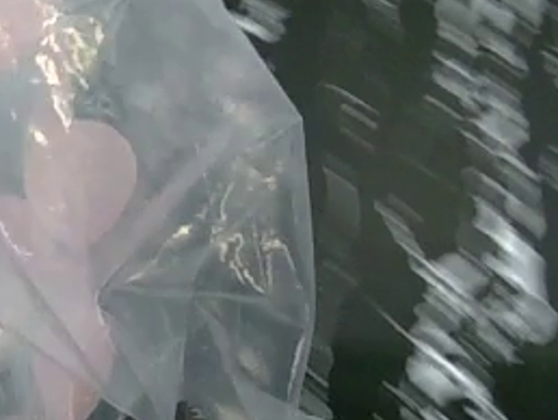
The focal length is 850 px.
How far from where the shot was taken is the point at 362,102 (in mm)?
472

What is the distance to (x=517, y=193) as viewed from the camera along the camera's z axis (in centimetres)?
44.9

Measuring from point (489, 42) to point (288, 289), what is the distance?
179 mm

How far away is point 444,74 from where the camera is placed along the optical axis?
478 millimetres

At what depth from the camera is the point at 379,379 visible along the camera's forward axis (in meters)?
0.409

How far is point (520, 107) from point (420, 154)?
0.195ft

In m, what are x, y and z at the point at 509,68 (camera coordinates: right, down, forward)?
(0.122, -0.074, 0.479)

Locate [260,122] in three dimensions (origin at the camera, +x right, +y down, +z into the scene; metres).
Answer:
(-0.011, -0.046, 0.462)

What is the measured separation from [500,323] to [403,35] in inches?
6.68

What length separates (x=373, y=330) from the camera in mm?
419

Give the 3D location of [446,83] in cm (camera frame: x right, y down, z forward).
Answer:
(8.8, -6.6, 47.6)

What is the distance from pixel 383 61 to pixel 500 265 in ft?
0.426

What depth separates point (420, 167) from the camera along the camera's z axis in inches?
17.92

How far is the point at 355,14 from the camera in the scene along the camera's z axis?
0.495 metres

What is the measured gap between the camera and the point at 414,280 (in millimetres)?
430

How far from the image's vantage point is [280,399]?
40.4cm

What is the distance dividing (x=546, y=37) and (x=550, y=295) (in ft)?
0.482
